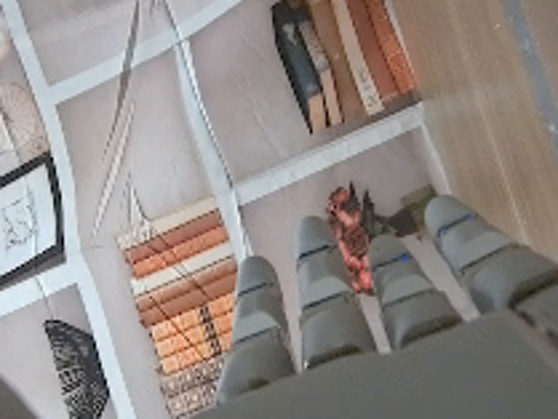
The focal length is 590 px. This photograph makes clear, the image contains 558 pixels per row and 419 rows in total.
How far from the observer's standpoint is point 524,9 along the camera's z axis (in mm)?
275

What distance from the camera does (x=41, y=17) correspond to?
59.6 centimetres

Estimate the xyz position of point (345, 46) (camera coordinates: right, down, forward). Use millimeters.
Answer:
(61, -141, 566)

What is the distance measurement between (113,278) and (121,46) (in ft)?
0.714

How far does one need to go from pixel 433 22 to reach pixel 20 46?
0.412 metres

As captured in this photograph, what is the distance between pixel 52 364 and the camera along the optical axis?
567mm

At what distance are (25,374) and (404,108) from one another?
434 millimetres

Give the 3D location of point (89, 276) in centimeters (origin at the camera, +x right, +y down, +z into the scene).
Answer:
(-18.6, 6.0, 56.7)

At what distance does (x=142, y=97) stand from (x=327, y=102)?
184 mm

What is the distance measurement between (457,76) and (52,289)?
1.346ft

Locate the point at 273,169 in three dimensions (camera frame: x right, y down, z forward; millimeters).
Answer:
(-7, -35, 561)

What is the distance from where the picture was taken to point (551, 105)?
27.6 centimetres

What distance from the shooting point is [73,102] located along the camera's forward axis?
1.964ft

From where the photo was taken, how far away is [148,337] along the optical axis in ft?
1.835

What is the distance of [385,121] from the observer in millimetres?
556

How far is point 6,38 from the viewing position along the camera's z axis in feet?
1.952

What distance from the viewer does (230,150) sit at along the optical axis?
0.564 metres

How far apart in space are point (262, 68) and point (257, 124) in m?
0.049
